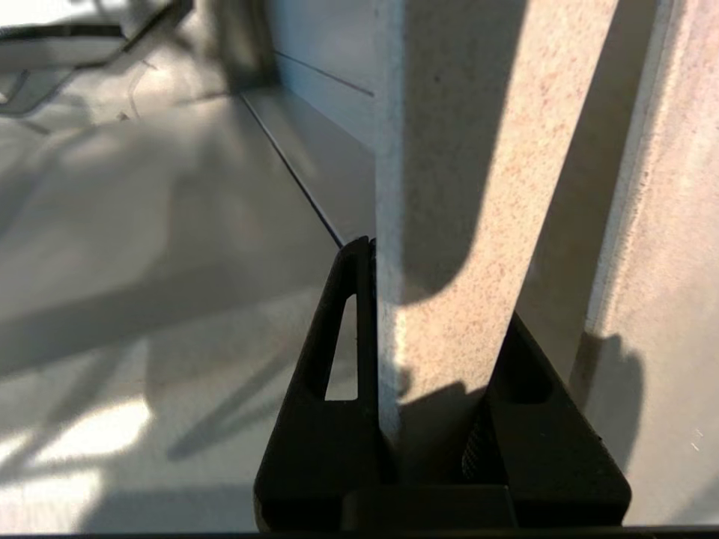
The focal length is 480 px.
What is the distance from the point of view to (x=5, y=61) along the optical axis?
584 mm

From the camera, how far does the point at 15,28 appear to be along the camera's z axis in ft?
1.840

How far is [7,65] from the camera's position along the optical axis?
59.1cm

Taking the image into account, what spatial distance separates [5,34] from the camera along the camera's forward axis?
0.560m
